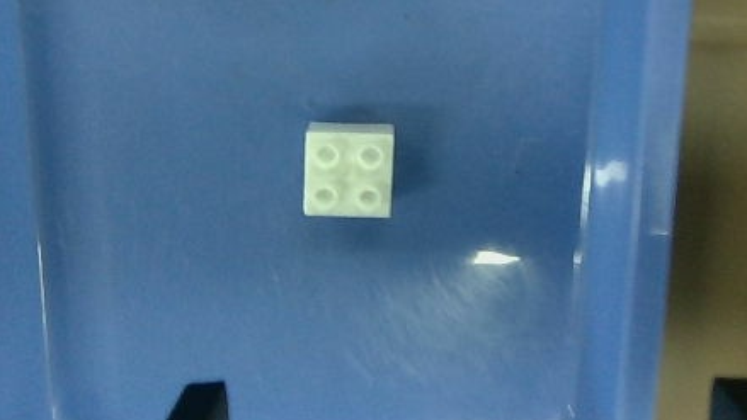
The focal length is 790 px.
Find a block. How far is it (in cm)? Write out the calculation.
Location: (347, 157)
Edges: (347, 217), (350, 125)
Apparent size = sqrt((350 - 347)^2 + (217 - 125)^2) = 92 px
True size: about 3.5 cm
Depth = focal length * true size / apparent size = 790 * 3.5 / 92 = 30.1 cm
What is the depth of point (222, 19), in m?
0.298
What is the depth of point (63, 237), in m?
0.312
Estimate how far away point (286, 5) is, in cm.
29.8
